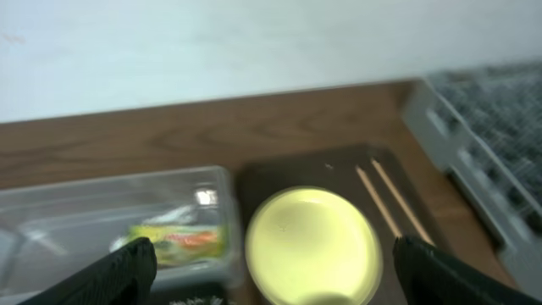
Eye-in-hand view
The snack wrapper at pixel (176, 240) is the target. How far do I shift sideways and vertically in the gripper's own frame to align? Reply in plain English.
It's 133mm left and 203mm down in the gripper's frame.

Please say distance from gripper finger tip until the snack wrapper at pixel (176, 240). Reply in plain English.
Something like 326mm.

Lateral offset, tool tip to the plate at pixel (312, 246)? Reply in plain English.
Approximately 58mm right.

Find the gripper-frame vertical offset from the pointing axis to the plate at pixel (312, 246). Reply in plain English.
In the tool frame, the vertical correction needed to align with the plate at pixel (312, 246) is 231mm down.

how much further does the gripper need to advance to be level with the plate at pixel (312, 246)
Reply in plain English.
235mm in the pointing direction.

